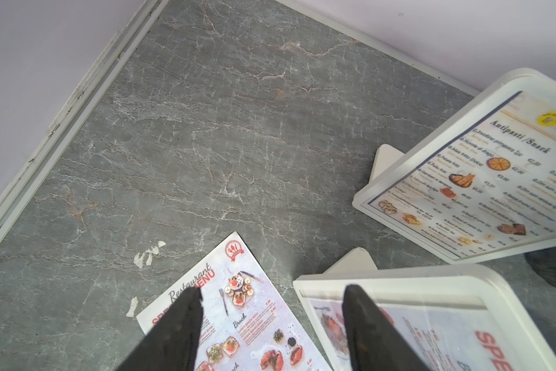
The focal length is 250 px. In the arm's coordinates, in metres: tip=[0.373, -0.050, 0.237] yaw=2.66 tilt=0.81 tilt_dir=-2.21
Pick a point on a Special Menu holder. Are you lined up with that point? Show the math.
Special Menu holder: at (502, 186)
Going straight down, the gripper lands at: (239, 266)
Gap right in the picture ≈ 0.235 m
Gap up in the picture ≈ 0.070 m
Picture right, in the arm's axes = (cos(yaw), sin(yaw)) = (cos(2.66), sin(2.66)) = (-0.886, 0.463)
Picture up, in the arm's axes = (-sin(yaw), cos(yaw)) = (-0.463, -0.886)
Move = gap right * picture right + gap up * picture up = 0.235 * (-0.886, 0.463) + 0.070 * (-0.463, -0.886) = (-0.241, 0.047) m
New position = tip + move = (0.373, -0.050) + (-0.241, 0.047) = (0.132, -0.003) m
Length of the move = sqrt((-0.241)^2 + 0.047^2) = 0.246 m
Lined up (within 0.02 m)? 0.246 >= 0.02, so no
